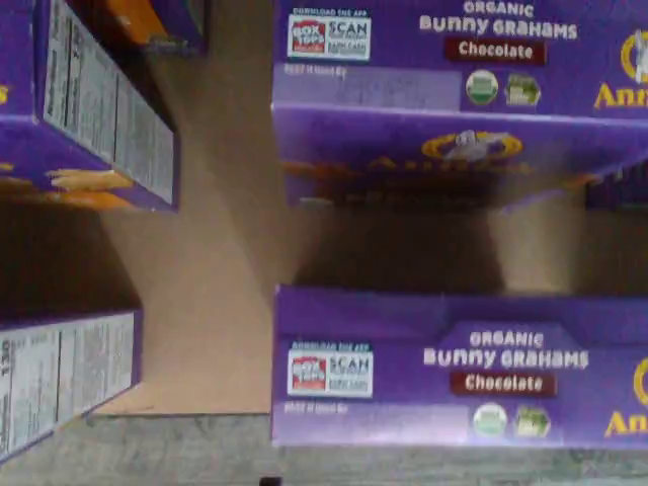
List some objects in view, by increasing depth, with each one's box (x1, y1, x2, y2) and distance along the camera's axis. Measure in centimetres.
1. purple cracker box: [271, 287, 648, 449], 17.7 cm
2. purple cracker box: [272, 0, 648, 208], 18.7 cm
3. purple cracker box: [0, 0, 179, 211], 21.2 cm
4. purple cracker box: [0, 310, 143, 464], 24.2 cm
5. purple cracker box: [71, 0, 211, 56], 34.2 cm
6. purple cracker box: [586, 162, 648, 211], 35.4 cm
7. brown cardboard sheet: [0, 0, 648, 414], 37.8 cm

